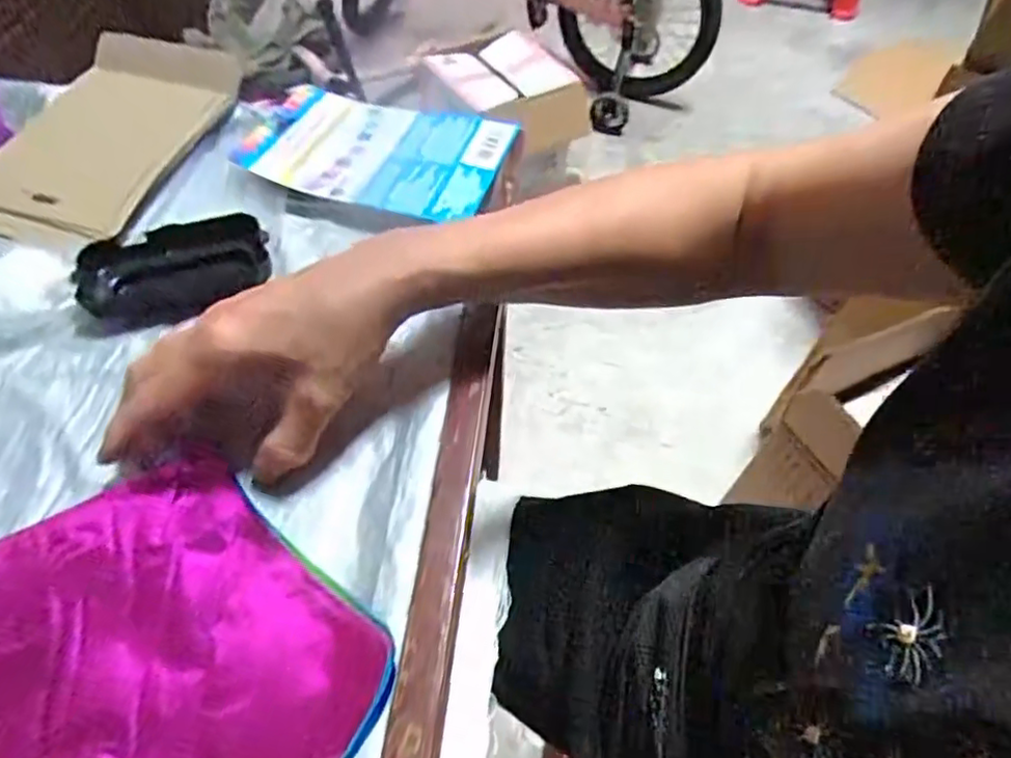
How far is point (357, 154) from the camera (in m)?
0.472
